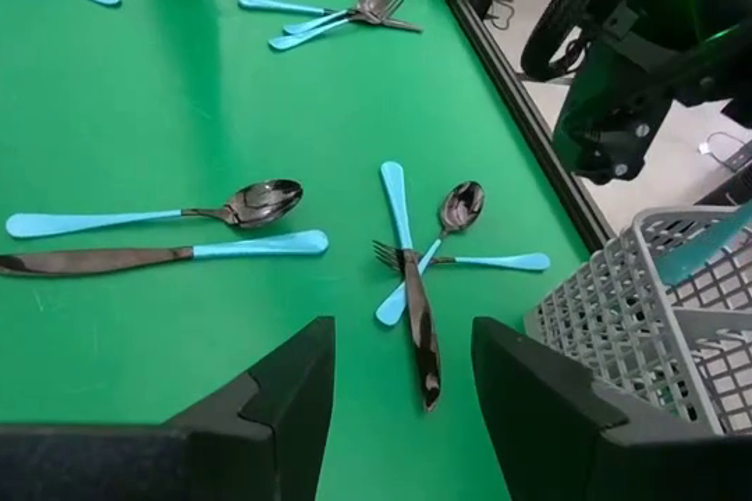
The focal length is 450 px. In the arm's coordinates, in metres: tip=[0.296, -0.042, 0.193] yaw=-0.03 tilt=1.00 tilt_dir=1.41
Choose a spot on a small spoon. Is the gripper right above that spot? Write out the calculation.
Small spoon: at (458, 224)
Spot straight below the gripper: (310, 476)
Error right in the picture ≈ 0.117 m
Error up in the picture ≈ 0.207 m
Picture right, in the arm's axes = (cos(yaw), sin(yaw)) = (cos(-0.03), sin(-0.03)) = (1.000, -0.030)
Picture up, in the arm's axes = (-sin(yaw), cos(yaw)) = (0.030, 1.000)
Move = error right × picture right + error up × picture up = 0.117 × (1.000, -0.030) + 0.207 × (0.030, 1.000) = (0.123, 0.203) m
Goal = tip + move = (0.296, -0.042) + (0.123, 0.203) = (0.419, 0.161) m
Distance to move = √(0.123² + 0.203²) = 0.237 m
Lined up (within 0.02 m)? 0.237 ≥ 0.02, so no
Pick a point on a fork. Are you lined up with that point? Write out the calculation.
Fork: at (504, 262)
Spot straight below the gripper: (310, 476)
Error right in the picture ≈ 0.160 m
Error up in the picture ≈ 0.179 m
Picture right, in the arm's axes = (cos(yaw), sin(yaw)) = (cos(-0.03), sin(-0.03)) = (1.000, -0.030)
Picture up, in the arm's axes = (-sin(yaw), cos(yaw)) = (0.030, 1.000)
Move = error right × picture right + error up × picture up = 0.160 × (1.000, -0.030) + 0.179 × (0.030, 1.000) = (0.165, 0.174) m
Goal = tip + move = (0.296, -0.042) + (0.165, 0.174) = (0.461, 0.132) m
Distance to move = √(0.165² + 0.174²) = 0.240 m
Lined up (within 0.02 m)? 0.240 ≥ 0.02, so no
